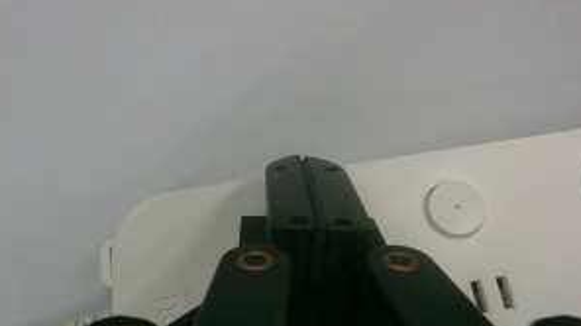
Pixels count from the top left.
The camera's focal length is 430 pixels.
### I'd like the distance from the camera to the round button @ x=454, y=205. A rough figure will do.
4 in

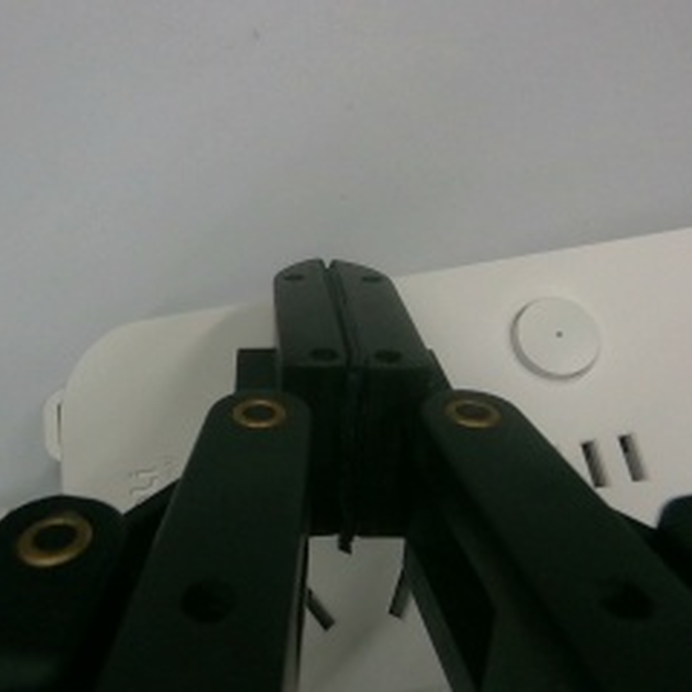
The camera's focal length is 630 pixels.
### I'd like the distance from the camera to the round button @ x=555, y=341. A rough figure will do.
4 in

